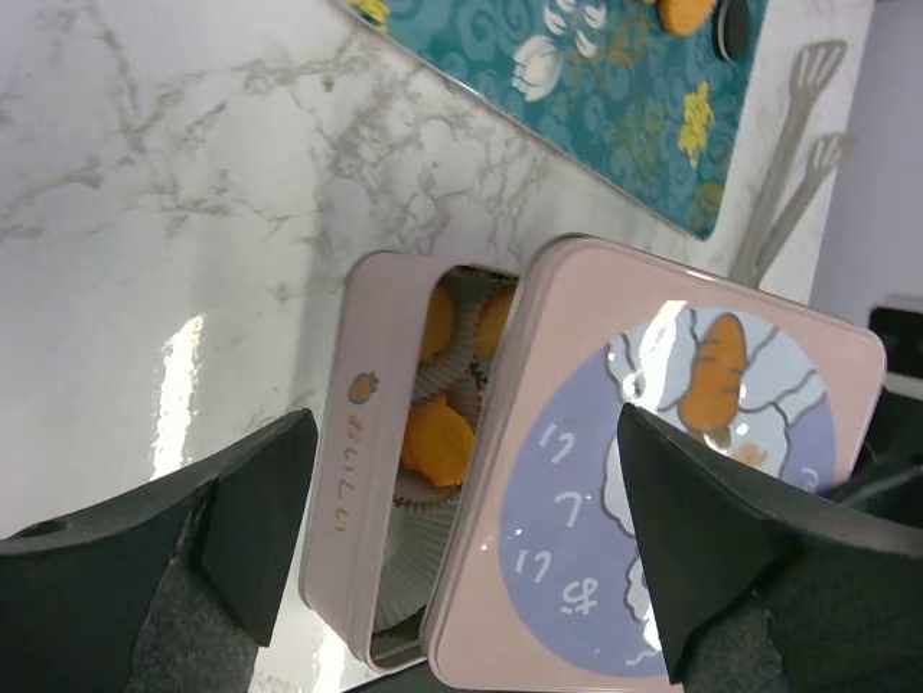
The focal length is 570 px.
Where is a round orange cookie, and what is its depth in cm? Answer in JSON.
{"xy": [437, 448], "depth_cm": 27.4}
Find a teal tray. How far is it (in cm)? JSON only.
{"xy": [639, 101], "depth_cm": 38.3}
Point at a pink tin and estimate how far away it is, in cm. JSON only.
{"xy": [524, 598], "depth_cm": 21.6}
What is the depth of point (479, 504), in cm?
19.9
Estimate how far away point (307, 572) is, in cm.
26.4
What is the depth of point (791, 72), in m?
0.57
